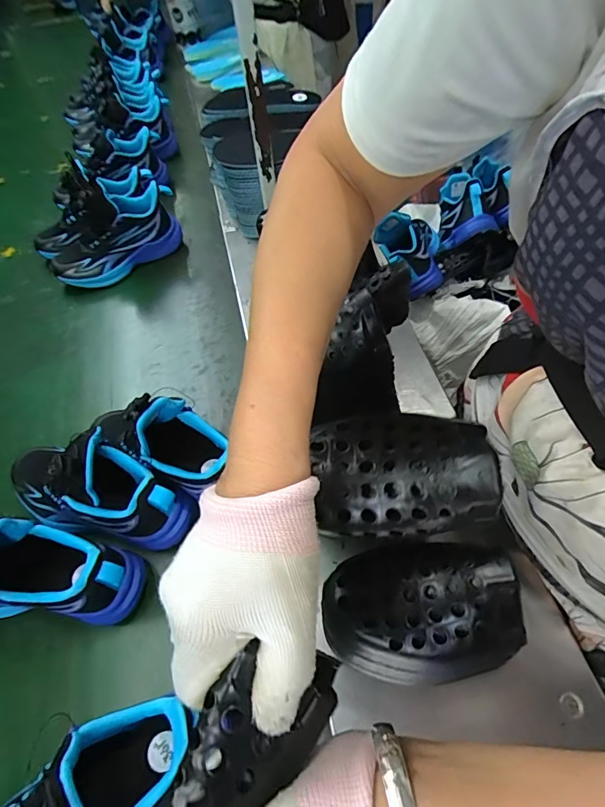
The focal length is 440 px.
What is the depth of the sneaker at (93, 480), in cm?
47.8
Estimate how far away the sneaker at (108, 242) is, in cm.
77.0
